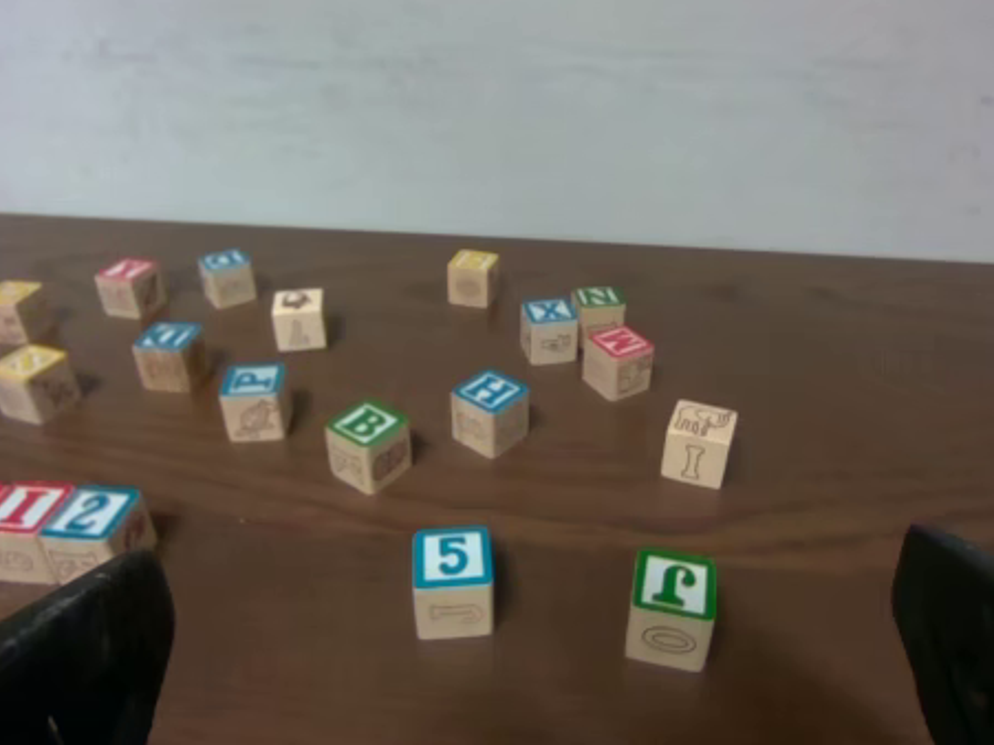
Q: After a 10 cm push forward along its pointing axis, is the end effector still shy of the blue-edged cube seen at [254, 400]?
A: Yep.
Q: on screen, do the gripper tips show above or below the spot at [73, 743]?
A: Above.
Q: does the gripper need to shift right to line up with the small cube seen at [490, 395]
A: Nope.
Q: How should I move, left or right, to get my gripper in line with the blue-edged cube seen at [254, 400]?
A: Left.
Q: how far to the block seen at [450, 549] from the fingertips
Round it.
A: Approx. 19 cm.
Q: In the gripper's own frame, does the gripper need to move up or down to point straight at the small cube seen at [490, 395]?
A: Down.
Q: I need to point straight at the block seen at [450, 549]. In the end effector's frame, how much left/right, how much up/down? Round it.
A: 3 cm to the left, 12 cm down.
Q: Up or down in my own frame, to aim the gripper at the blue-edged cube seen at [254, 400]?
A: Down.
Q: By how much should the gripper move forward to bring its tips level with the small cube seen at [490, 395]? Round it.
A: Approx. 25 cm.
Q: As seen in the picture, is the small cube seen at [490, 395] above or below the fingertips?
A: Above.
